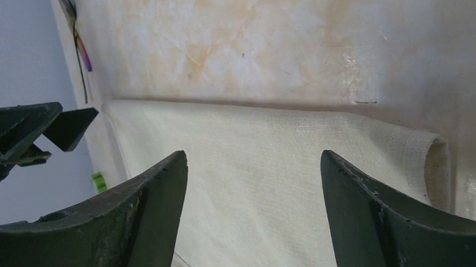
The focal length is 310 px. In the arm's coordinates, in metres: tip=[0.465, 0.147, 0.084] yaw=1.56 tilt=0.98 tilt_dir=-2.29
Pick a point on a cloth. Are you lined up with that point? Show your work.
Cloth: pixel (254, 238)
Going straight down, the gripper lands at: (331, 127)
Error right in the image ≈ -0.080 m
Error up in the image ≈ -0.133 m
Image right, in the arm's axes = (cos(yaw), sin(yaw)) = (cos(1.56), sin(1.56)) = (0.011, 1.000)
Image up, in the arm's axes = (-sin(yaw), cos(yaw)) = (-1.000, 0.011)
Move = error right × image right + error up × image up = -0.080 × (0.011, 1.000) + (-0.133) × (-1.000, 0.011) = (0.132, -0.081) m
Target = tip + move = (0.465, 0.147) + (0.132, -0.081) = (0.597, 0.066) m
Distance to move = √(0.132² + (-0.081)²) = 0.155 m
Lined up (within 0.02 m)? 0.155 ≥ 0.02, so no
